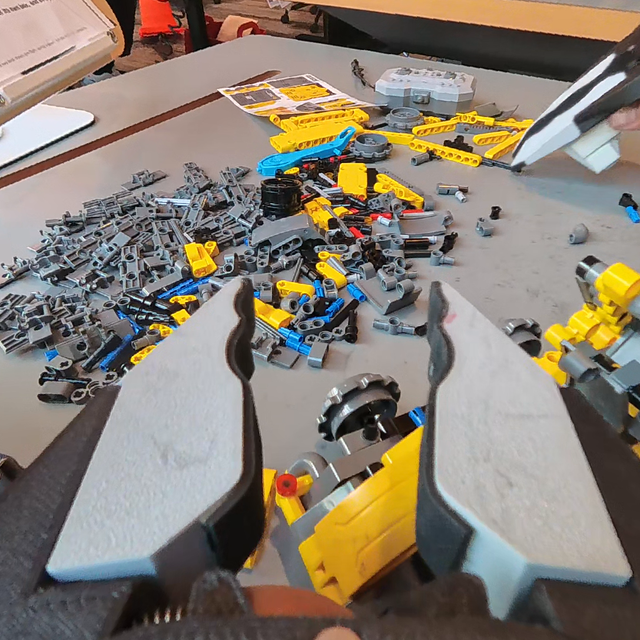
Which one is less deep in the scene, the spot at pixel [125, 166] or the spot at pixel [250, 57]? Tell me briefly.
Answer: Pretty sure it's the spot at pixel [125, 166].
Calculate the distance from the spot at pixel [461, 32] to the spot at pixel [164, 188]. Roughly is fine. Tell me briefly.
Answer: About 20 in apart.
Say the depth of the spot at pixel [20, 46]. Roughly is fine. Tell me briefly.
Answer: Approximately 16 in.
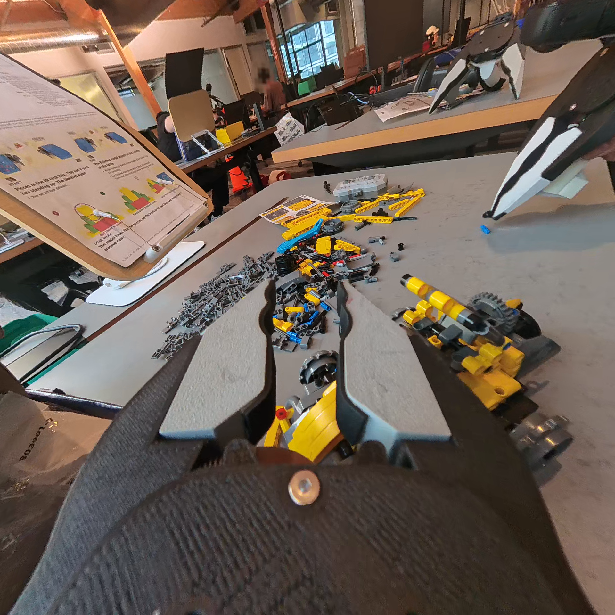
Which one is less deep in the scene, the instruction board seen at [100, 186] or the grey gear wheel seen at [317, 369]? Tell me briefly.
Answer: Pretty sure it's the grey gear wheel.
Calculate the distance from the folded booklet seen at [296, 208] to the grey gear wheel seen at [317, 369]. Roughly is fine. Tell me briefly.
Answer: About 19 in apart.
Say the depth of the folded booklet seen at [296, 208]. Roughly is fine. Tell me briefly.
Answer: Approximately 24 in.
